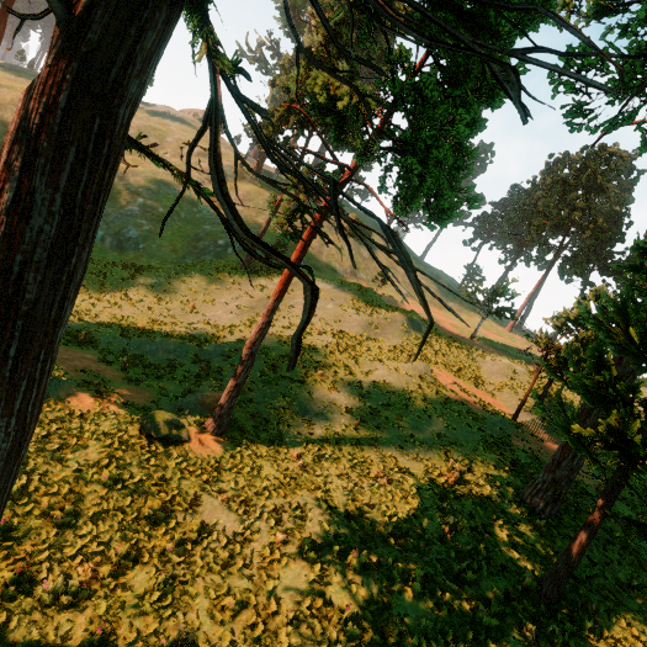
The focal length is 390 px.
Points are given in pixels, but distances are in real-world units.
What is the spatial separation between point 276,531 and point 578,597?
8668 millimetres

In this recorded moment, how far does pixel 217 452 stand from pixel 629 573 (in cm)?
1417

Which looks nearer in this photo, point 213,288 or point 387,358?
point 387,358

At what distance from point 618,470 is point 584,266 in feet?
188

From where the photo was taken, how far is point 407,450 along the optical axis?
17.8 metres

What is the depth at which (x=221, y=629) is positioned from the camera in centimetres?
922

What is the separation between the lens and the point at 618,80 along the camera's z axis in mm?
12498

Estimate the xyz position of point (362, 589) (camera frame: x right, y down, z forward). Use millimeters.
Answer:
(1006, 6871, 10615)

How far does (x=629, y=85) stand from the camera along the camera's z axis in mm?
12043

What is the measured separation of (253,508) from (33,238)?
10.4 m

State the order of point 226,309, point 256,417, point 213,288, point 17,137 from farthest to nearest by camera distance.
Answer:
point 213,288 → point 226,309 → point 256,417 → point 17,137

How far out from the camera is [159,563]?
10.7 metres

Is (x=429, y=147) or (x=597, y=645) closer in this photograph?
(x=597, y=645)

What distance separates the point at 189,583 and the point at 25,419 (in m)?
6.50

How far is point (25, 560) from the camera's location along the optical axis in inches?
384

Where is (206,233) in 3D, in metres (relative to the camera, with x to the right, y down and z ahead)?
(-12.74, -9.83, 42.04)

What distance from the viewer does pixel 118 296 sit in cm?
2959

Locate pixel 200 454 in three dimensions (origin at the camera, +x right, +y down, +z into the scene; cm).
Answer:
(-453, 475, 1459)

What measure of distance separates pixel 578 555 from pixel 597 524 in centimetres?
97

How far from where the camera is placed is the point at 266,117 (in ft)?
21.9

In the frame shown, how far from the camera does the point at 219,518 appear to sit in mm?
12383

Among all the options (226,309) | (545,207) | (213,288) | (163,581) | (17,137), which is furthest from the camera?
(545,207)
